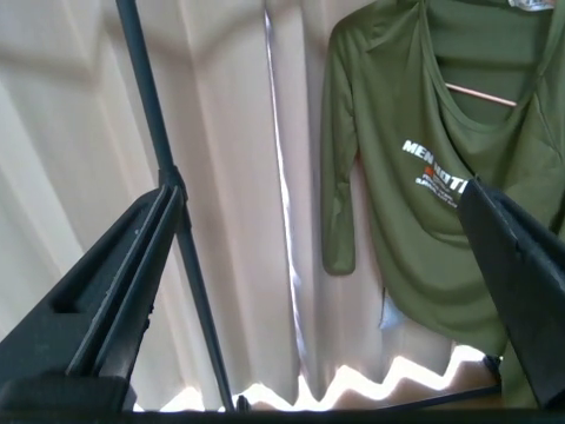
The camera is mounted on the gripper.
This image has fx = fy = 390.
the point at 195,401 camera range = 44.6 inches
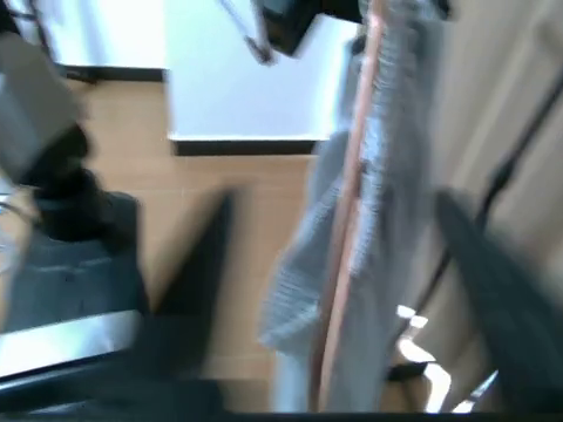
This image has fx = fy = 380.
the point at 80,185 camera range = 19.3 inches
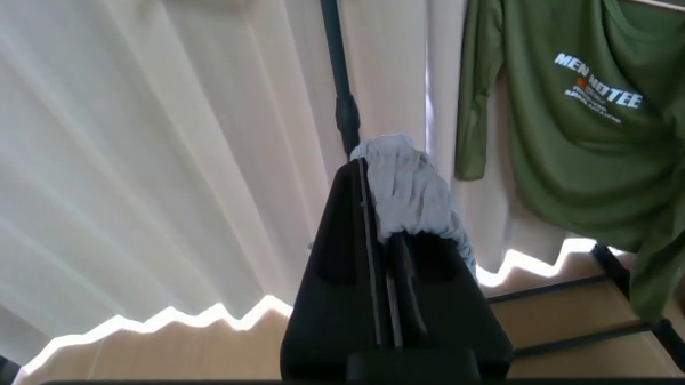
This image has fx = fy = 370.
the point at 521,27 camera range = 24.1 inches
